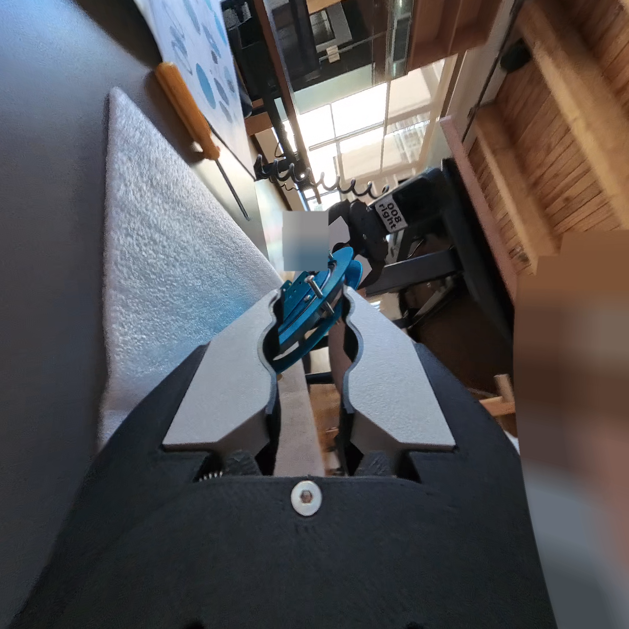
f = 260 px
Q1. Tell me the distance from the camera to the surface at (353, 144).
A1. 439.1 centimeters

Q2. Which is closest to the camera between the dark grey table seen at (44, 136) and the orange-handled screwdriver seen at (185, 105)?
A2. the dark grey table

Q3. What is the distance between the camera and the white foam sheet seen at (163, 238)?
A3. 15.4 centimeters

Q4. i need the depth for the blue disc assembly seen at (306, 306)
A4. 16.5 centimeters

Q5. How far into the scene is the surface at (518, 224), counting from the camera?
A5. 351.9 centimeters

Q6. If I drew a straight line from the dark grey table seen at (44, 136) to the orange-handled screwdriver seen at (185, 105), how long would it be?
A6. 15.0 centimeters

